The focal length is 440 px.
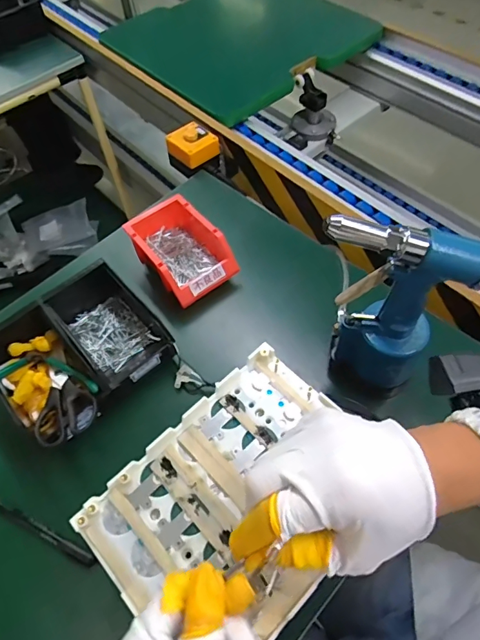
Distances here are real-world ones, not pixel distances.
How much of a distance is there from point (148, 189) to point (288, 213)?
0.839 metres

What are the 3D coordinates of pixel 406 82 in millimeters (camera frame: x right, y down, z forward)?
(412, -590, 1087)

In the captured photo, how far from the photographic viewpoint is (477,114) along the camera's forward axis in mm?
998

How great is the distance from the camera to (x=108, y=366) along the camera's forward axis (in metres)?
0.627

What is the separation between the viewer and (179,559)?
35.7 centimetres

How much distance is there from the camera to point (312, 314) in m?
0.887

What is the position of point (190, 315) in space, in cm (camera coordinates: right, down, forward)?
(-7.8, -0.8, 68.6)

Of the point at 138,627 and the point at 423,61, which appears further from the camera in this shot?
the point at 423,61

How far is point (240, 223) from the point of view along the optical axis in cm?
87.7

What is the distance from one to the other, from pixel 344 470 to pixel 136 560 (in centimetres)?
22.2

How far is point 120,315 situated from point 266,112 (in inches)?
50.95

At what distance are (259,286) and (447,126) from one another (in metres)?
0.639

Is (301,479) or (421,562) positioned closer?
(301,479)

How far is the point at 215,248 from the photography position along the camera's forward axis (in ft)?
2.254

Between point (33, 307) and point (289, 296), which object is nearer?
point (33, 307)

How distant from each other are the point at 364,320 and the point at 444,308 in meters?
0.254

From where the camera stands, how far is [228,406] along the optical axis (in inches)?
16.65

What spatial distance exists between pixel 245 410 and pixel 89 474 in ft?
0.825

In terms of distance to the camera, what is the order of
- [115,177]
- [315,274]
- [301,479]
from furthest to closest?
[115,177] > [315,274] > [301,479]

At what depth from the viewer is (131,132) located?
6.407 feet

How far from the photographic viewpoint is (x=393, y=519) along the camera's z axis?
241 mm

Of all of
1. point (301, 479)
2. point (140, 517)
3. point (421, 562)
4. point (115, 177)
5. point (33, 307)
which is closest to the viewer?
point (301, 479)

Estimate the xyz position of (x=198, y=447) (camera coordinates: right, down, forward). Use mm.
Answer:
(-38, 117, 404)
